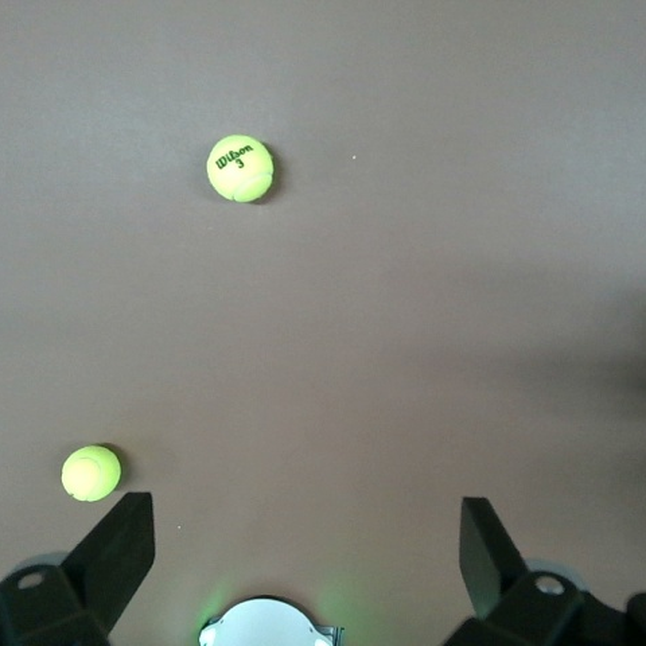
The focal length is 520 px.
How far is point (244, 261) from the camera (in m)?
0.61
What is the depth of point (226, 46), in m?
0.56
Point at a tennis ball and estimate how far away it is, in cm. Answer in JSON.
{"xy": [238, 160], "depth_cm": 52.7}
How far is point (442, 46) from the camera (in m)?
0.55
